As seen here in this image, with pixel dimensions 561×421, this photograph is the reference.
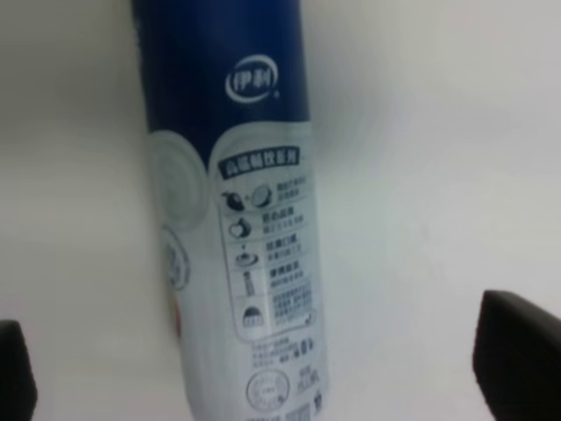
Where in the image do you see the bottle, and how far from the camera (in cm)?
(232,211), 13.8 cm

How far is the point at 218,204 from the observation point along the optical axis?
0.138 meters

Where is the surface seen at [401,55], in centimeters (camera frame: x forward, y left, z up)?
(17.1, -3.7, 5.3)

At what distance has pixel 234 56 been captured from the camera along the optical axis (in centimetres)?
12.7

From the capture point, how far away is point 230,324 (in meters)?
0.149

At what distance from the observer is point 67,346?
0.206 metres

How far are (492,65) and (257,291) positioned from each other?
10.4 cm

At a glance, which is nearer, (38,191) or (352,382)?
(38,191)

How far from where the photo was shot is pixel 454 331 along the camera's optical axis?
8.03 inches

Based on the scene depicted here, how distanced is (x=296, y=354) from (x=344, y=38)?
0.098 metres

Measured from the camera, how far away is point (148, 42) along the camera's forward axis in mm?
133

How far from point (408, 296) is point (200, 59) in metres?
0.117

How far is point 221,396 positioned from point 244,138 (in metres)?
0.076

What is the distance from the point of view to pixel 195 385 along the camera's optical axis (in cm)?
16.3

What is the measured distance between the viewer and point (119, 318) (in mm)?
202

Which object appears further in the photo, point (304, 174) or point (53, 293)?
point (53, 293)

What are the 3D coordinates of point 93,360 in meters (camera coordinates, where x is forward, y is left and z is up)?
(0.208, 0.074, -0.053)

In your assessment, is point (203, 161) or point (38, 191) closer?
point (203, 161)
